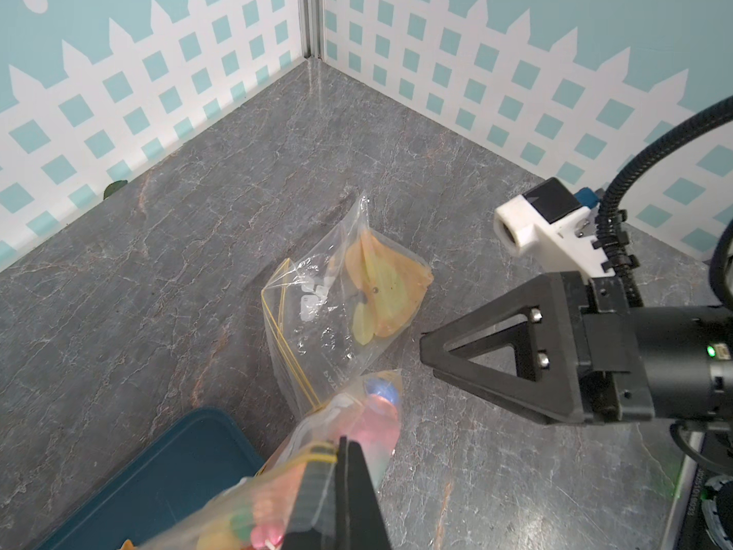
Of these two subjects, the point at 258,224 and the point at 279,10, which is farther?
the point at 279,10

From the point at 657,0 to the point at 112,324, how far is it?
0.671 m

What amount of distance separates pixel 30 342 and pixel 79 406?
0.334ft

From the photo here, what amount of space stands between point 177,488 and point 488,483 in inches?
11.26

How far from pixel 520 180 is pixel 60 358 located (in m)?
0.621

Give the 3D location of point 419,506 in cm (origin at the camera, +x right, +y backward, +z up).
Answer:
(4.6, -32.1, -19.5)

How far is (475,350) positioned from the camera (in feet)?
0.685

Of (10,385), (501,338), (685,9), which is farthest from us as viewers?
(685,9)

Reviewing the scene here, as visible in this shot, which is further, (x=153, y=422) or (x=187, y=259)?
(x=187, y=259)

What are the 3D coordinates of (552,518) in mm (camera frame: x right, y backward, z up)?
(164, -329, -203)

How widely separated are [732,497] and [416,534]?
0.276m

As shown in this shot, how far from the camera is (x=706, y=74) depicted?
399 millimetres

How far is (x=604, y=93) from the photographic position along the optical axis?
1.511 feet

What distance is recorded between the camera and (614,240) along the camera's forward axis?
217 mm

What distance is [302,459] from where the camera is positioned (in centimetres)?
8.2

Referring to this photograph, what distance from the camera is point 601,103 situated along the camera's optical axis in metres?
0.470

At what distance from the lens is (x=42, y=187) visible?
1.355 ft

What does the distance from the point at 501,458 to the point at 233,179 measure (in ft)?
1.502

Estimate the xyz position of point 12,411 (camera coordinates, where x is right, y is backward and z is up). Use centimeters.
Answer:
(-36.1, -32.0, -13.0)

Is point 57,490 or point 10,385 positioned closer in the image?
point 57,490

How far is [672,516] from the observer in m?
0.342

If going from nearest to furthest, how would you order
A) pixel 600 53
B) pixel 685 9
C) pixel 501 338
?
1. pixel 501 338
2. pixel 685 9
3. pixel 600 53

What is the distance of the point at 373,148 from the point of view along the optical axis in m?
0.537
